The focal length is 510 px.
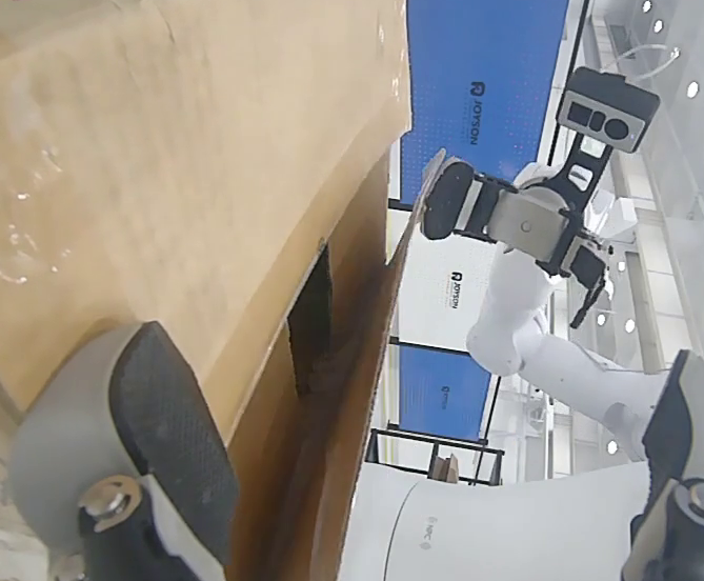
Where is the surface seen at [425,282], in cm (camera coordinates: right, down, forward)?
(56.7, -6.1, 389.2)

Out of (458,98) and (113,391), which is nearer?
(113,391)

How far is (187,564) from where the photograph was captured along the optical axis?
0.257 ft

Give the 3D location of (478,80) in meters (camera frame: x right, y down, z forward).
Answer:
(0.714, -1.191, 2.880)

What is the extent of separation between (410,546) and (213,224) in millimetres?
501

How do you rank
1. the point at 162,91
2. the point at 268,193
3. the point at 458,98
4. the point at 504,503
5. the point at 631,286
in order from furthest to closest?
the point at 631,286 → the point at 458,98 → the point at 504,503 → the point at 268,193 → the point at 162,91

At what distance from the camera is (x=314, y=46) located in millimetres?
177

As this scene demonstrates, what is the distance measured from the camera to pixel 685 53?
6.736 m

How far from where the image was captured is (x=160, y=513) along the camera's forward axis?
0.266 ft

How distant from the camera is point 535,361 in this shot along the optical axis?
652 mm

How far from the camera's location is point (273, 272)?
0.544 ft

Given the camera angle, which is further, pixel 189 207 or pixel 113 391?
pixel 189 207

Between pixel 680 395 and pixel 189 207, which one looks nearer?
pixel 680 395

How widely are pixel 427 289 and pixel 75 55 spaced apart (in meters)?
3.885

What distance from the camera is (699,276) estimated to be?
18.754 feet

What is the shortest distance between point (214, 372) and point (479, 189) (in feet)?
0.921

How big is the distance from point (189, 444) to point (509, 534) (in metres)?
0.500

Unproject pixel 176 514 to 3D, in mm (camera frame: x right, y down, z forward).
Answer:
(-30, 38, 86)

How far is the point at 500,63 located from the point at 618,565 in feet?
9.404

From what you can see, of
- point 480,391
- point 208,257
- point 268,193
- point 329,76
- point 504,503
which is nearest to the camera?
point 208,257

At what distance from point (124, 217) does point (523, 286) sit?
51.5 centimetres

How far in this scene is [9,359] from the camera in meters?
0.080

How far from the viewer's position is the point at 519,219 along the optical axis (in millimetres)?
374
